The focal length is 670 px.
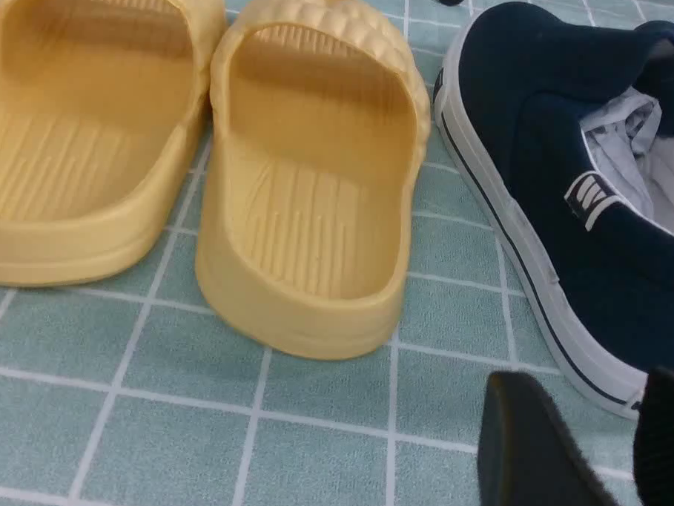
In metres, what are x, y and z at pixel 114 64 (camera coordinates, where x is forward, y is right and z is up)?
(0.330, -0.109, 0.092)

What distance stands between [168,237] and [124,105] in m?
0.075

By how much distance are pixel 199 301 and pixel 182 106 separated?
0.107 metres

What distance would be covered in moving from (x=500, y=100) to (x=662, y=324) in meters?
0.129

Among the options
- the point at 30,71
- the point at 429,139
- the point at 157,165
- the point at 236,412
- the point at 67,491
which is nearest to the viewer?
the point at 67,491

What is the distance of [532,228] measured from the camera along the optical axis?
0.275 m

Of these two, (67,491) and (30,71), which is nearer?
(67,491)

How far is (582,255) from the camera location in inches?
9.59

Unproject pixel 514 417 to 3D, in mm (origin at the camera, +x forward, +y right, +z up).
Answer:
(99, 26, -24)

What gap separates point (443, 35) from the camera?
44.8 centimetres

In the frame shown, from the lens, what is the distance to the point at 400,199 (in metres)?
0.288

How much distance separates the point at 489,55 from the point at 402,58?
5.3cm

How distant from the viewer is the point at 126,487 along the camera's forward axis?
0.670 feet

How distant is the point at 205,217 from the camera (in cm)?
26.5

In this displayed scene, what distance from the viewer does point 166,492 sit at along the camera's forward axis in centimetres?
20.5

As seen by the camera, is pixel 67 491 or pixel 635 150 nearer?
pixel 67 491

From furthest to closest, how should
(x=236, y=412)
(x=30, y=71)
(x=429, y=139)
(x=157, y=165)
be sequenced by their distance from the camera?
1. (x=429, y=139)
2. (x=30, y=71)
3. (x=157, y=165)
4. (x=236, y=412)

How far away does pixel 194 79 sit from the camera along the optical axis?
0.295 m

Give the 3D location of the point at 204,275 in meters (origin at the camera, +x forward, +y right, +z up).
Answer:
(0.247, -0.049, -0.008)

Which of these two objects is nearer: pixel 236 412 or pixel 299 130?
pixel 236 412

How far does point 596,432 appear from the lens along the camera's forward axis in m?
0.246

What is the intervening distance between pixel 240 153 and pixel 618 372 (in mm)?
174

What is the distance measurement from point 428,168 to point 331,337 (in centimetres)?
14.2
